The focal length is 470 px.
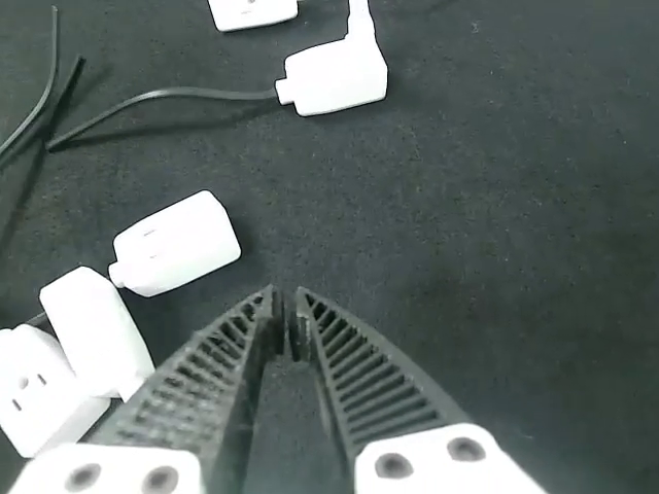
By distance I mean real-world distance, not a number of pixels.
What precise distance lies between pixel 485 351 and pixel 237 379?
124mm

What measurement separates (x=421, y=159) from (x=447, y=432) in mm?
168

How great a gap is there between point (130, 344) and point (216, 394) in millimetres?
102

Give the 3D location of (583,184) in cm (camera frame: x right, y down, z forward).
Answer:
(12.0, -2.5, 21.7)

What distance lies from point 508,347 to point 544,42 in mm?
172

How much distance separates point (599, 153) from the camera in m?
0.22

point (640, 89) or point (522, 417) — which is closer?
point (522, 417)

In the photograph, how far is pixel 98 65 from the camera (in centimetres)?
27.5

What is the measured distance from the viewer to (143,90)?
0.26 meters

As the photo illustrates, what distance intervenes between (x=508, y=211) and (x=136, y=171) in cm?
18.2

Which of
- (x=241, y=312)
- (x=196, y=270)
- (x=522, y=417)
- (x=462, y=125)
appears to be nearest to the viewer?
(x=241, y=312)

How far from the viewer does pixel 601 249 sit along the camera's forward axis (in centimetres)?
20.2

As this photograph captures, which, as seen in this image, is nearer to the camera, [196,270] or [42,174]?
[196,270]

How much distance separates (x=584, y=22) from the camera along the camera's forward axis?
26.1 cm

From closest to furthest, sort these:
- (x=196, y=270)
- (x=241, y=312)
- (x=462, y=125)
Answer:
(x=241, y=312) → (x=196, y=270) → (x=462, y=125)

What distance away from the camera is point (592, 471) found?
0.17 m

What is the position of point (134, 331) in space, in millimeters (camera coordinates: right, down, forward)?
(-74, 36, 183)

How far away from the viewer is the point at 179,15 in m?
0.29

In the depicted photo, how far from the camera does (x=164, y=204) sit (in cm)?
22.9

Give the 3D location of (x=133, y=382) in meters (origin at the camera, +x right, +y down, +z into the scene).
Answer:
(-0.071, 0.053, 0.176)

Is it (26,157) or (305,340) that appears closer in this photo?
(305,340)

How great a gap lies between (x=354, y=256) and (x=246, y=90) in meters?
0.12

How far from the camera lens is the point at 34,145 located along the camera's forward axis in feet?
0.83
